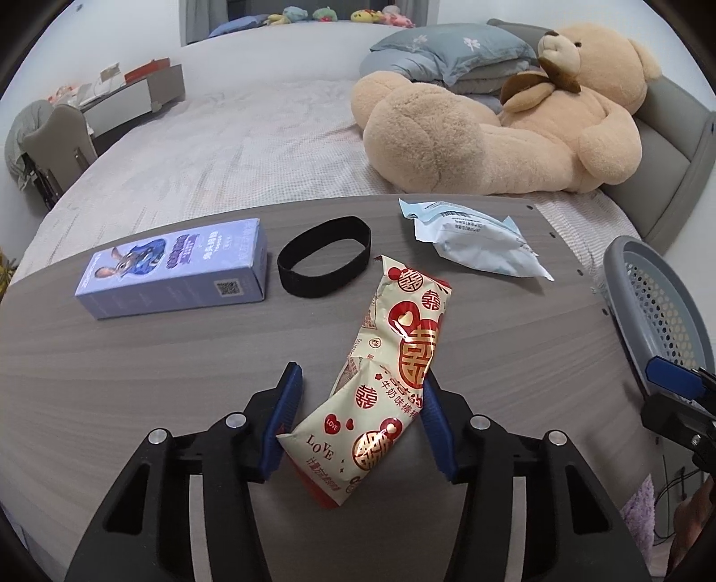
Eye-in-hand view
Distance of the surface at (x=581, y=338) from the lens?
Maybe 15.5 centimeters.
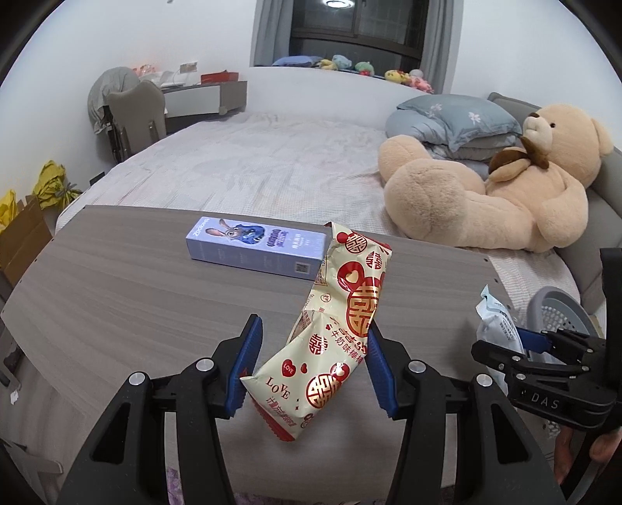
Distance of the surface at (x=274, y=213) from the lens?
Maybe 51.4 centimeters.
